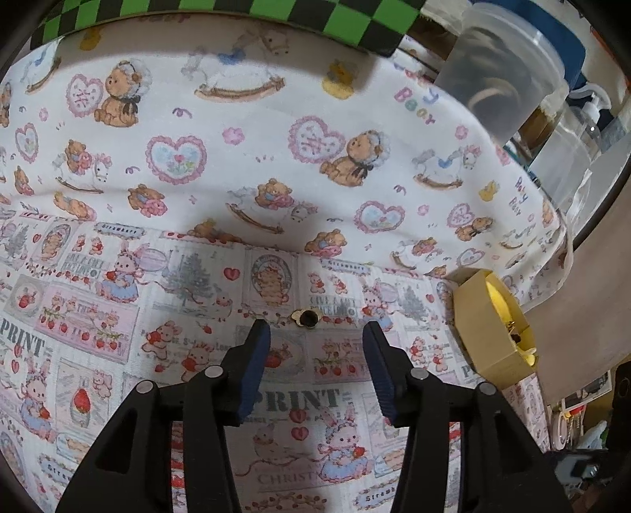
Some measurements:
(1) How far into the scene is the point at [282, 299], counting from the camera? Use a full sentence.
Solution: The point at [282, 299] sits 151 millimeters from the camera.
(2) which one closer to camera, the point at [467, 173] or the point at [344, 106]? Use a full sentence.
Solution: Of the point at [467, 173] and the point at [344, 106], the camera is closer to the point at [344, 106].
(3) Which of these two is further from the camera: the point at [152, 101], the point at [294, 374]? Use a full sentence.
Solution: From the camera's viewpoint, the farther of the point at [152, 101] and the point at [294, 374] is the point at [294, 374].
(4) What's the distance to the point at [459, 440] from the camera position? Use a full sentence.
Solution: The photo places the point at [459, 440] at a depth of 120 millimeters.
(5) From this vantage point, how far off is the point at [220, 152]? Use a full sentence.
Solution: The point at [220, 152] is at a depth of 107 millimeters.
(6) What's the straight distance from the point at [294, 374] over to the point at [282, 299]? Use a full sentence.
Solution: The point at [294, 374] and the point at [282, 299] are 48 millimeters apart.
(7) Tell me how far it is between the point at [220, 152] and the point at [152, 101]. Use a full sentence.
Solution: Between the point at [220, 152] and the point at [152, 101], the distance is 47 millimeters.
